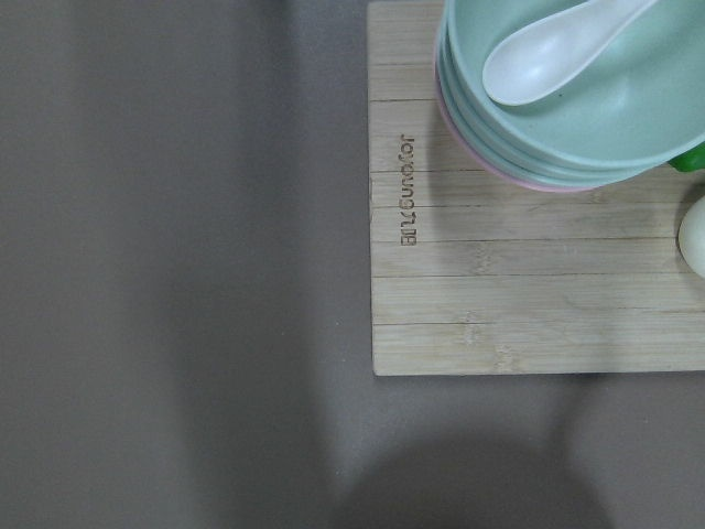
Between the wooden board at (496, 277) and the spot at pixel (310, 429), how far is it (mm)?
159
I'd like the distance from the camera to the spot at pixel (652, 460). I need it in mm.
337
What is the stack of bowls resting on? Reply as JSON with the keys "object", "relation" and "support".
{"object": "stack of bowls", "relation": "on", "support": "cutting board"}
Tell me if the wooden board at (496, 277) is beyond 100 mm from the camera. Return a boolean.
true
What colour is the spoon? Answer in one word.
White
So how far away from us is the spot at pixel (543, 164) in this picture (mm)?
221
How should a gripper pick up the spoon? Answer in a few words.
Grip the handle gently and lift.
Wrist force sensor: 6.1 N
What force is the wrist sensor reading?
The wrist force sensor reads 6.1 N.
